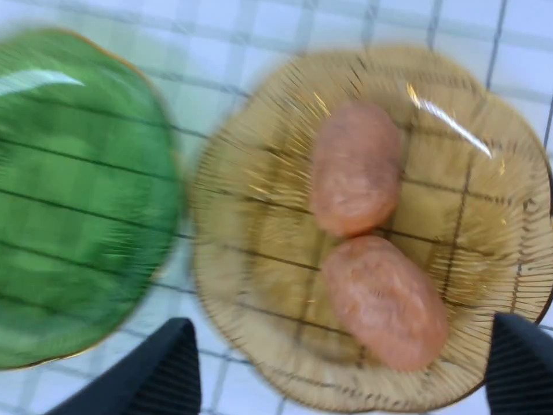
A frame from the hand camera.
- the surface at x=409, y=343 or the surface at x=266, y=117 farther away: surface at x=266, y=117
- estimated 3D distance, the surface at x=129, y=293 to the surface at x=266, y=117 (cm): 16.3
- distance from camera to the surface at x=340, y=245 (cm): 35.2
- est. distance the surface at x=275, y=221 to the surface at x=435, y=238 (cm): 11.9
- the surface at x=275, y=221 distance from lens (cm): 39.6
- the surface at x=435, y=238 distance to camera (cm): 37.2
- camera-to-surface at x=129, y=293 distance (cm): 39.6
